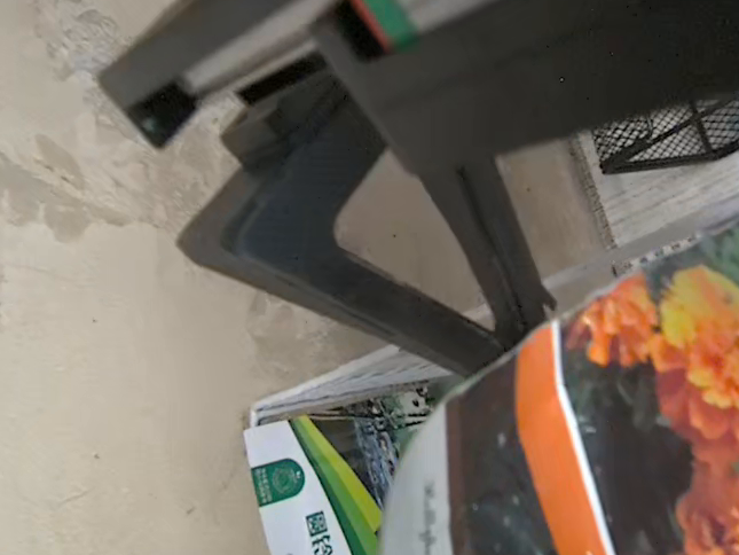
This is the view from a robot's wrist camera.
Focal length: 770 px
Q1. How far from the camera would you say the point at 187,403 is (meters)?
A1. approx. 0.357 meters

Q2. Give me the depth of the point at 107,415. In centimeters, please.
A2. approx. 33.4 centimeters

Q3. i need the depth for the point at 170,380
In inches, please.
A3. approx. 14.0 inches

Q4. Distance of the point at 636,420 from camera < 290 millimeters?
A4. yes

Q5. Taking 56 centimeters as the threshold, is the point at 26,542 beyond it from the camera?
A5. no

